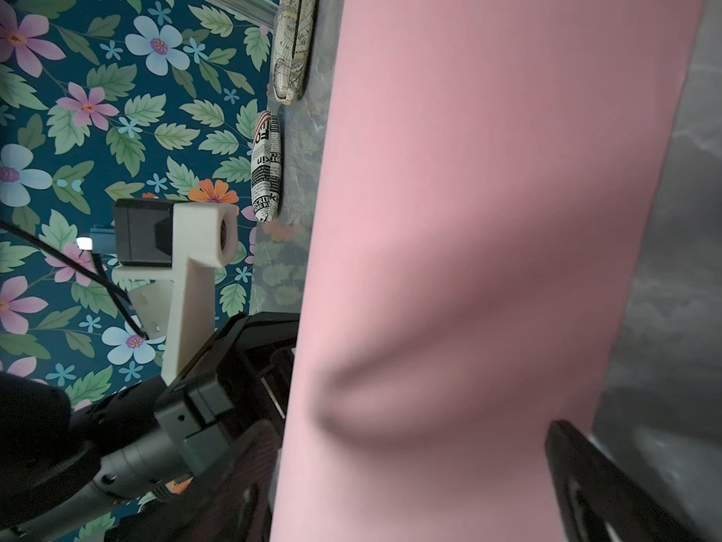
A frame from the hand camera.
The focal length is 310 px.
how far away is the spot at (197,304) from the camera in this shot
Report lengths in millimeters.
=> 178
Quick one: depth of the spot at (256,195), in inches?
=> 18.4
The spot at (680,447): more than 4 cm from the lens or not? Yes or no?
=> yes
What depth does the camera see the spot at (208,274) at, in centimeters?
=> 18.2
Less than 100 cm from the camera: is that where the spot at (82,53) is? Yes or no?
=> yes
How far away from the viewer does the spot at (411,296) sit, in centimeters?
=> 9.1
